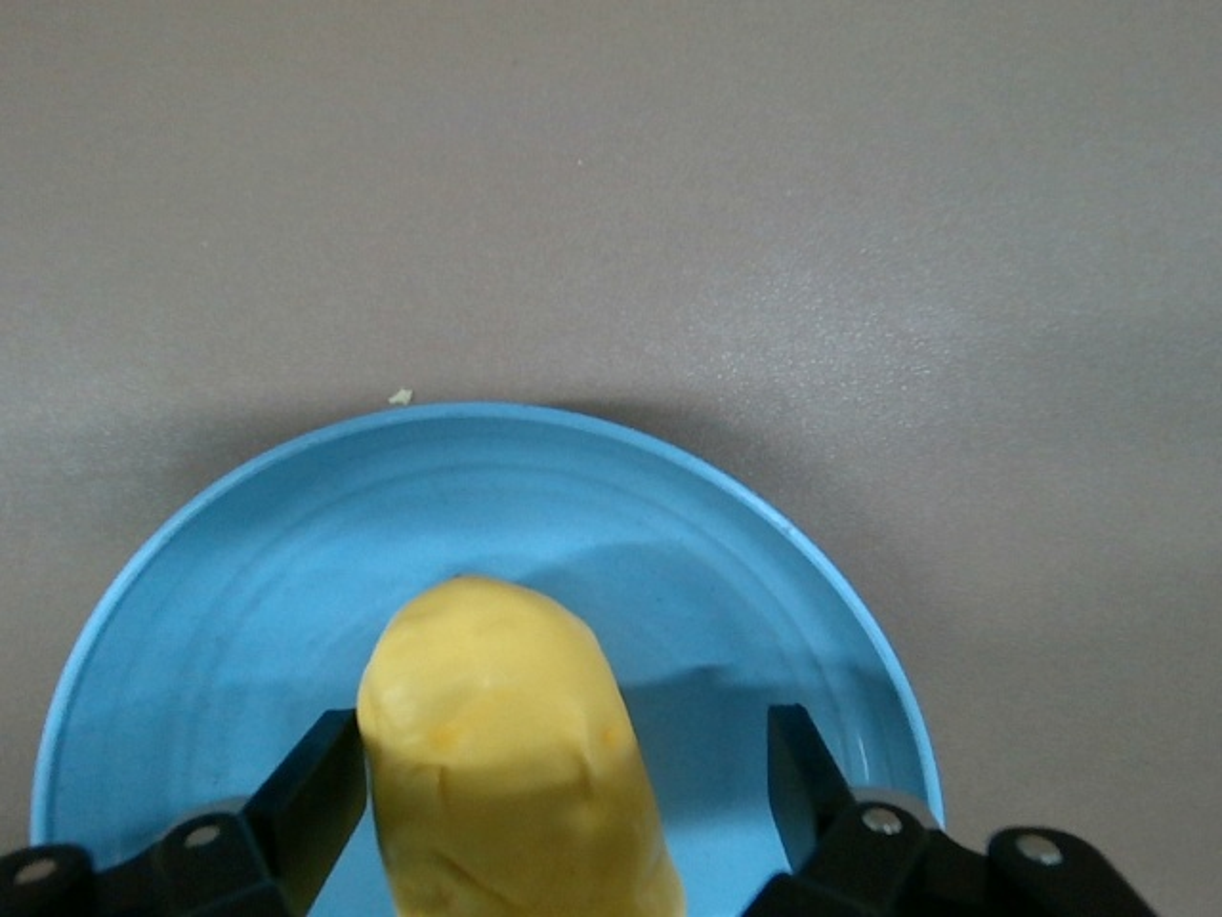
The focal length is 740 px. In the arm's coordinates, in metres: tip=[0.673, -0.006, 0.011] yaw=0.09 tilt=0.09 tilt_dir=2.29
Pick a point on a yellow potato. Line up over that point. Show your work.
Yellow potato: pixel (516, 810)
Where the gripper would land: (567, 730)
Gap right in the image ~ -0.005 m
Gap up in the image ~ -0.002 m
Image right, in the arm's axes = (cos(yaw), sin(yaw)) = (cos(0.09), sin(0.09)) = (0.996, 0.090)
Image up, in the arm's axes = (-sin(yaw), cos(yaw)) = (-0.090, 0.996)
Move = gap right * image right + gap up * image up = -0.005 * (0.996, 0.090) + (-0.002) * (-0.090, 0.996) = (-0.005, -0.002) m
New position = tip + move = (0.673, -0.006) + (-0.005, -0.002) = (0.668, -0.008) m
Distance to move = sqrt((-0.005)**2 + (-0.002)**2) = 0.005 m
Lined up to begin with (within 0.02 m)? 0.005 < 0.02, so yes
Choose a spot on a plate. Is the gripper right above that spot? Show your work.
Plate: pixel (243, 619)
Where the gripper would land: (567, 730)
Gap right in the image ~ -0.076 m
Gap up in the image ~ 0.023 m
Image right, in the arm's axes = (cos(yaw), sin(yaw)) = (cos(0.09), sin(0.09)) = (0.996, 0.090)
Image up, in the arm's axes = (-sin(yaw), cos(yaw)) = (-0.090, 0.996)
Move = gap right * image right + gap up * image up = -0.076 * (0.996, 0.090) + 0.023 * (-0.090, 0.996) = (-0.078, 0.016) m
New position = tip + move = (0.673, -0.006) + (-0.078, 0.016) = (0.595, 0.010) m
Distance to move = sqrt((-0.078)**2 + 0.016**2) = 0.080 m
Lined up (within 0.02 m)? 0.080 >= 0.02, so no
